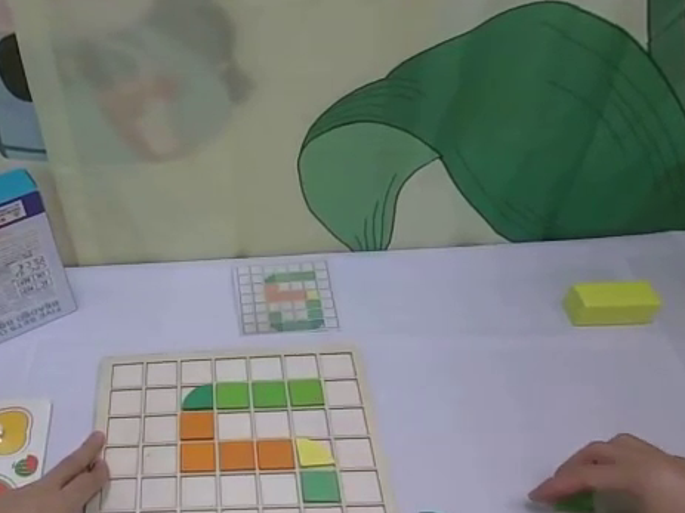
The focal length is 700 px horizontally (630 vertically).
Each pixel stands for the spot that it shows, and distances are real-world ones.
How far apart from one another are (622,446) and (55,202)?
47.9cm

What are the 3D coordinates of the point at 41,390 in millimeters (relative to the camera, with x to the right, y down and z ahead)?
(-247, 124, 537)

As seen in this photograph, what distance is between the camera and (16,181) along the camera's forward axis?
0.500 metres

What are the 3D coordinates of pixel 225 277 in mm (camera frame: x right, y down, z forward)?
(-110, 21, 656)

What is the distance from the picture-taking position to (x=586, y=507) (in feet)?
1.706

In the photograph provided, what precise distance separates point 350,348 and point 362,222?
0.138 m

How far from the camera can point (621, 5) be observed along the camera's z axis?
21.26 inches

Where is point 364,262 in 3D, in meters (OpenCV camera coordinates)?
(0.018, 0.007, 0.685)

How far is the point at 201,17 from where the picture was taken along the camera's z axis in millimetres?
492

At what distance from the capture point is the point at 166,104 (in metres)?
0.541

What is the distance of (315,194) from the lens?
2.079 ft

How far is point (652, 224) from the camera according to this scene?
0.730 metres

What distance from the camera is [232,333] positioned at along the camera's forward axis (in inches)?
24.02

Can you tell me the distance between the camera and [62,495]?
41.7 cm
